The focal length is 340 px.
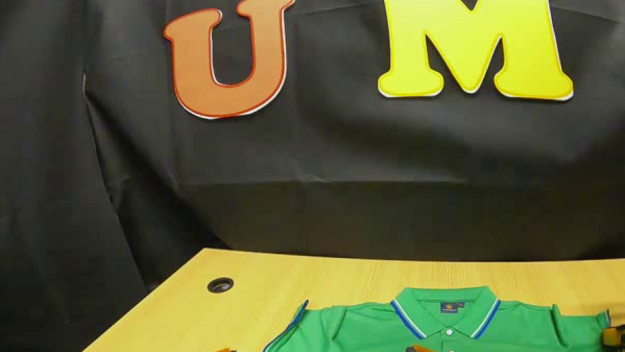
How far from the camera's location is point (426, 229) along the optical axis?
1.934ft

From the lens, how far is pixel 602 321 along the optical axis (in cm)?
32.3

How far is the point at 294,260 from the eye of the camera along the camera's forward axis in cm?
66.8

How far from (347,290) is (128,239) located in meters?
0.622

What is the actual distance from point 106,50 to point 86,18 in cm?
18.0

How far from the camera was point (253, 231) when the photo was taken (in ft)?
2.333

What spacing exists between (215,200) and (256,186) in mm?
113

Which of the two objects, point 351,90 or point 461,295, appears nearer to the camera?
point 461,295

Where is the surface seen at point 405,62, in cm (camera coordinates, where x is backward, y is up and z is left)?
(-52.8, 22.6, -15.5)

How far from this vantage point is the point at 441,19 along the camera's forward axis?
1.597ft

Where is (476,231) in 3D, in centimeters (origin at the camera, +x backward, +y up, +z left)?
(-55.9, -10.9, -30.5)

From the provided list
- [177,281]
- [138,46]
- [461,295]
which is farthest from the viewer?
[138,46]

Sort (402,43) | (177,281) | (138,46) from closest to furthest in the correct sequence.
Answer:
(402,43), (177,281), (138,46)

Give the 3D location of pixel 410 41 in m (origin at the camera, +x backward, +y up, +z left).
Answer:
(-0.516, 0.269, -0.163)

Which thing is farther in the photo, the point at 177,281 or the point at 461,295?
the point at 177,281

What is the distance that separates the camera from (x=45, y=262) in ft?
1.957

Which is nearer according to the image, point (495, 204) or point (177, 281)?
point (495, 204)

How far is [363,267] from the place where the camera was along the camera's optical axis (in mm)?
611

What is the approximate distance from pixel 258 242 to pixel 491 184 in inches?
19.68

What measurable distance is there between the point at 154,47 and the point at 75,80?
0.248m

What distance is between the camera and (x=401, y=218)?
0.600 metres

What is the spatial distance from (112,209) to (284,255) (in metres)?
0.480

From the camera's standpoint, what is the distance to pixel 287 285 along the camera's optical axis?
57.1cm
